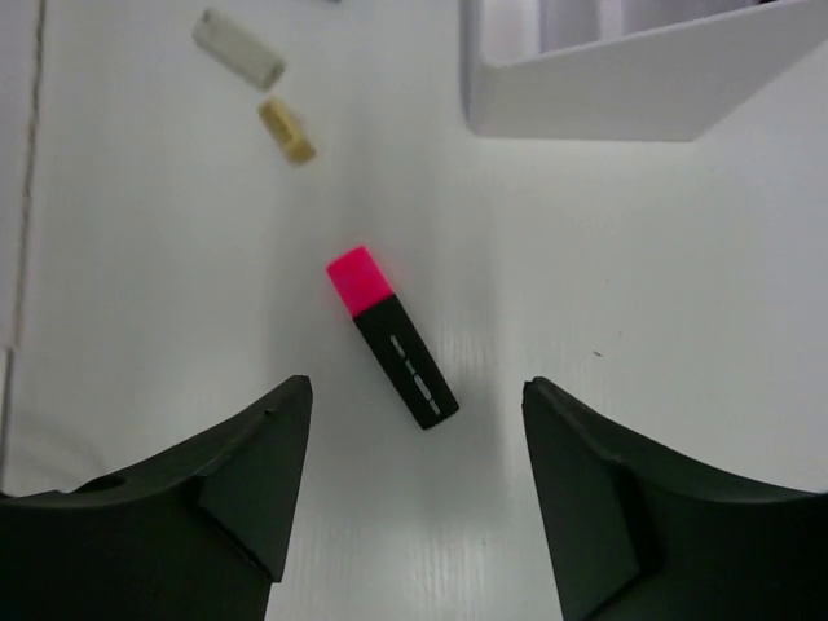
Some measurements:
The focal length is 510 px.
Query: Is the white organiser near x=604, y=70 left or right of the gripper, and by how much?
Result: right 3.4 inches
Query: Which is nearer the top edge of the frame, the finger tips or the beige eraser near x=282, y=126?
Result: the beige eraser near x=282, y=126
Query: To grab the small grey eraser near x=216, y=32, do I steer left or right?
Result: left
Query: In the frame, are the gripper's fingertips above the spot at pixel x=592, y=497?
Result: yes
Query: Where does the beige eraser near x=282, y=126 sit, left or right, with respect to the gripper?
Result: left
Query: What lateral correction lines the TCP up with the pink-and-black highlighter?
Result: left 0.8 inches
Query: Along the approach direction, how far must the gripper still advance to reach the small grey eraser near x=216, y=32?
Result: approx. 9.6 inches
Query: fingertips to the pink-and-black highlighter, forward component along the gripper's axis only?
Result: approx. 3.9 inches
